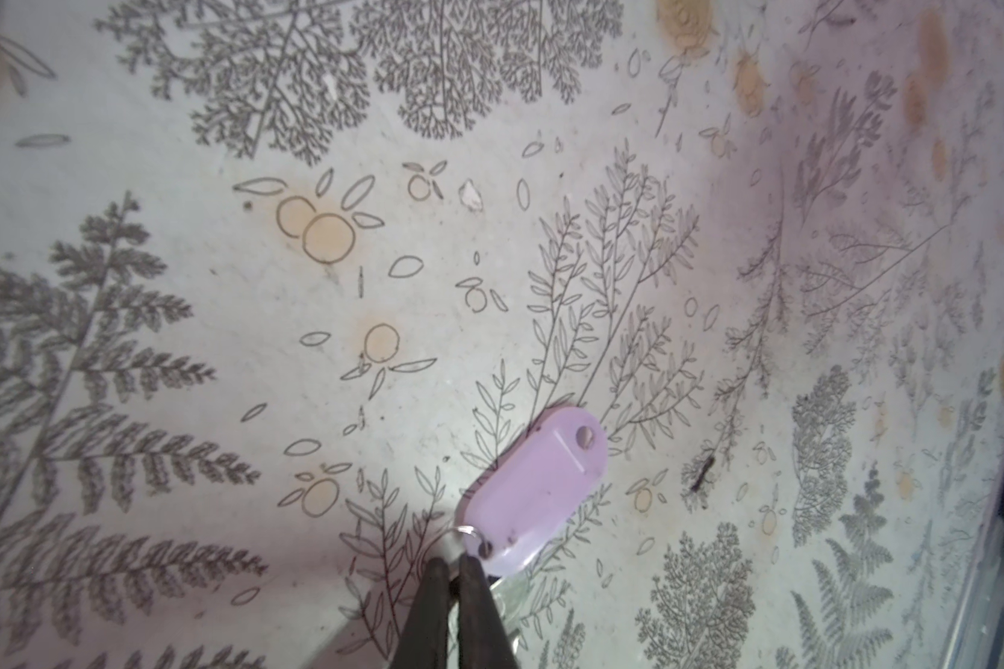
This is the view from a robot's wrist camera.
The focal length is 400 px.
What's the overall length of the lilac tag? 4.5 centimetres.
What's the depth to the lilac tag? 11.1 centimetres.
